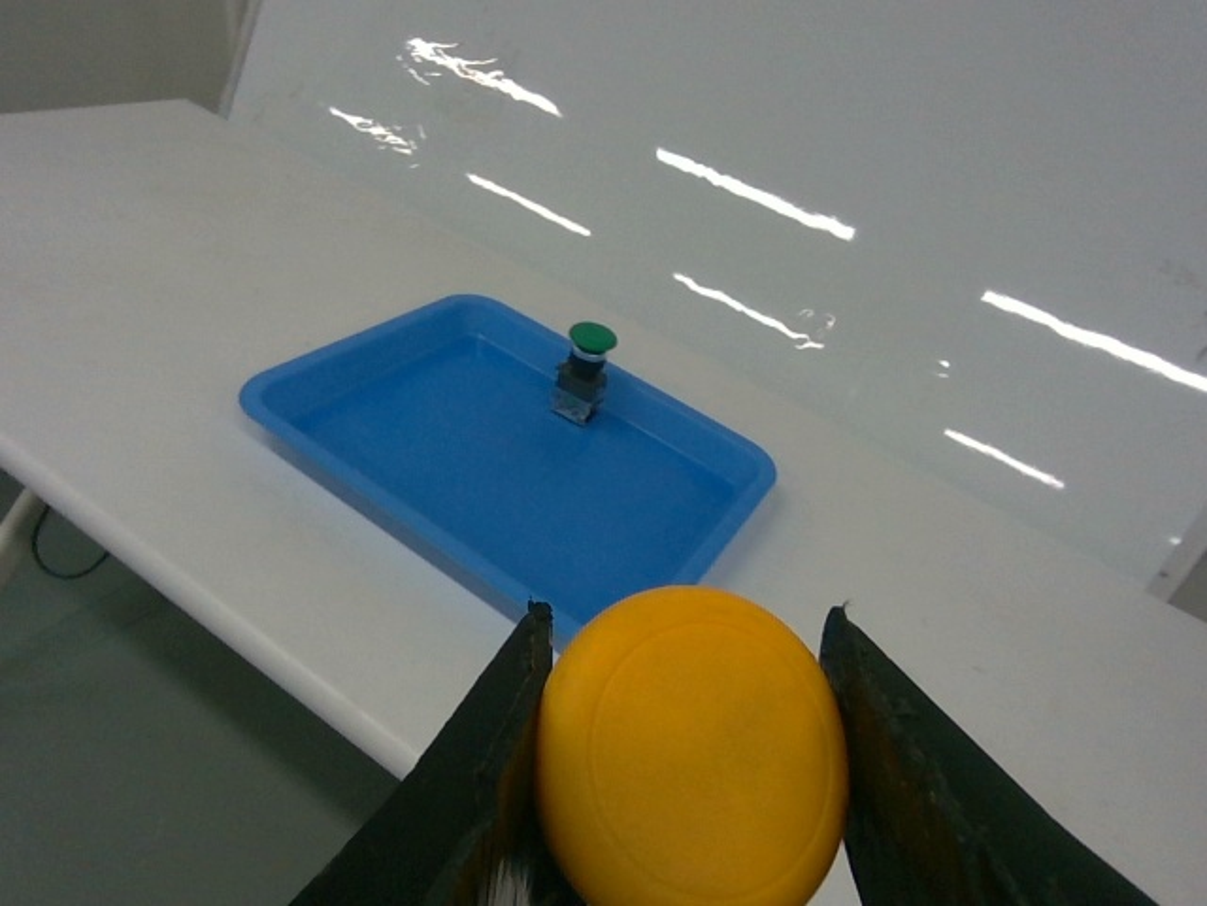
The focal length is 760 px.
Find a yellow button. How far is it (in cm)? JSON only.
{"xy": [693, 754], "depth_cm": 8.2}
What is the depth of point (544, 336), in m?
0.650
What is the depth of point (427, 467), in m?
0.529
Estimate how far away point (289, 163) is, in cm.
88.0
